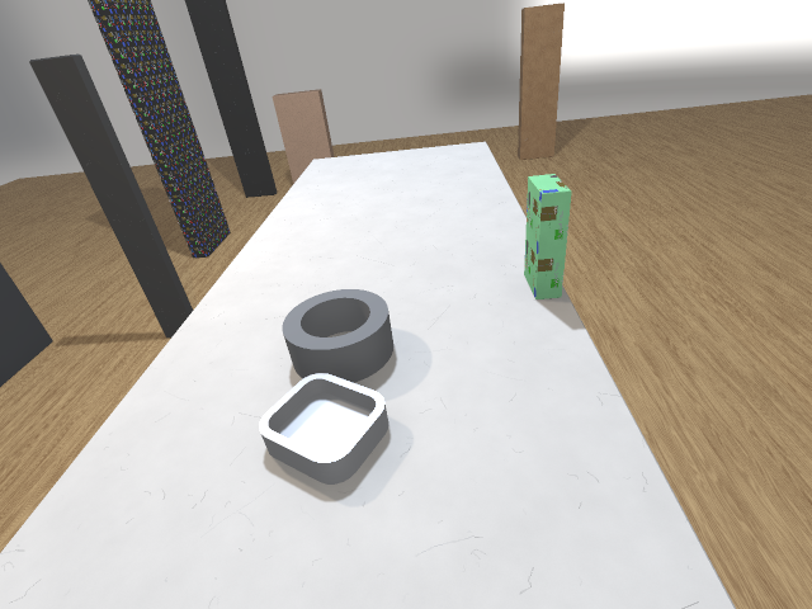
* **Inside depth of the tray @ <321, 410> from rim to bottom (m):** 0.019
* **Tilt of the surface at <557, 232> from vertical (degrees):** 0
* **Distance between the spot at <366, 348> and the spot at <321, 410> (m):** 0.074
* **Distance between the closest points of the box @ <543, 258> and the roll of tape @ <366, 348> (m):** 0.187
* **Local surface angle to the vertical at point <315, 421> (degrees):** 90
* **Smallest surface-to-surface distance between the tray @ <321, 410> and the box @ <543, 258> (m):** 0.251
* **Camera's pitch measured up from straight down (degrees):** 58
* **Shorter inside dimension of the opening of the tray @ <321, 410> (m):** 0.070
